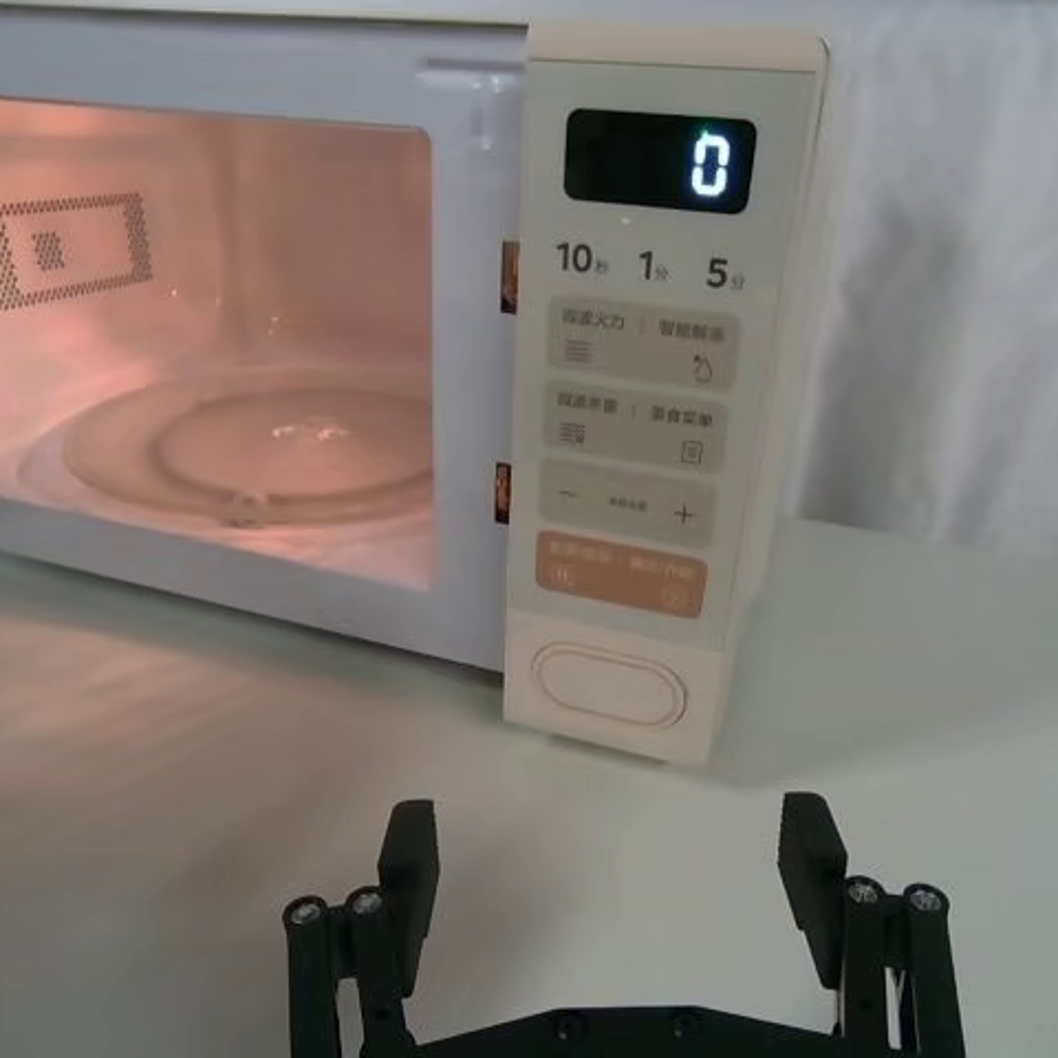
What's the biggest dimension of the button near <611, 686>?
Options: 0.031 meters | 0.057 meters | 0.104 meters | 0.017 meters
0.057 meters

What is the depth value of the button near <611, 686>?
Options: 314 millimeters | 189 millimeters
314 millimeters

